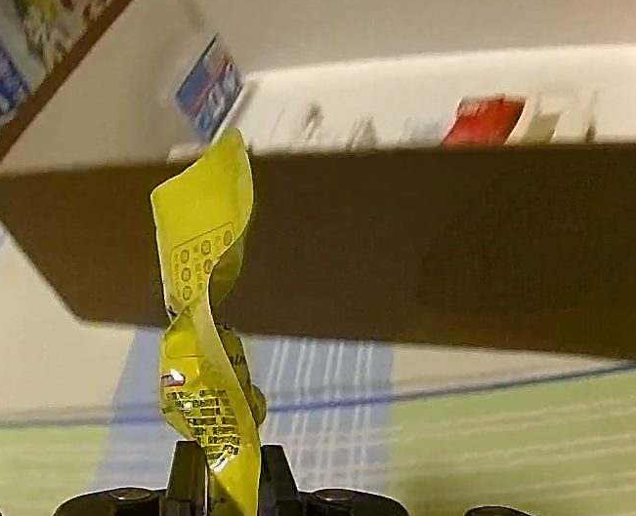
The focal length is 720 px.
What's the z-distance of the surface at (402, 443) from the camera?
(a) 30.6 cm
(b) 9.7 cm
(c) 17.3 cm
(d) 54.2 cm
a
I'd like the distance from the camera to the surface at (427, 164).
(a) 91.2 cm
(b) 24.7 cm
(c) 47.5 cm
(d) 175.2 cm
b
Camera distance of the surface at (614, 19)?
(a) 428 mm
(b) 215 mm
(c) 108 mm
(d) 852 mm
a
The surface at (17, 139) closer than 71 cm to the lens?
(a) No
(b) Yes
b
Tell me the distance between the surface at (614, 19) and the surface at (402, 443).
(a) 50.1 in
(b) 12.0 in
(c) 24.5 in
b
